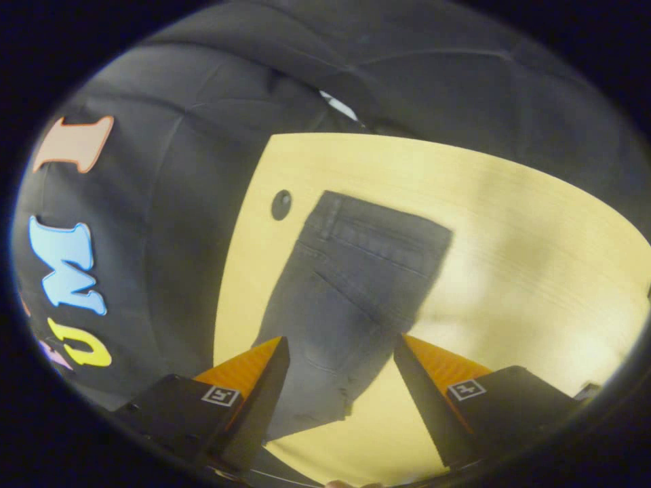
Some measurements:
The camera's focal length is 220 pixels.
What's the depth of the waist in this frame (cm)? Answer in a sentence. Seen from the camera, the waist lies at a depth of 20.0 centimetres.
Depth of the jeans located at x=350, y=285 minus depth of point x=502, y=231 (cm)? Answer in a sentence. The depth gap between point x=502, y=231 and the farther jeans located at x=350, y=285 is 8.6 centimetres.
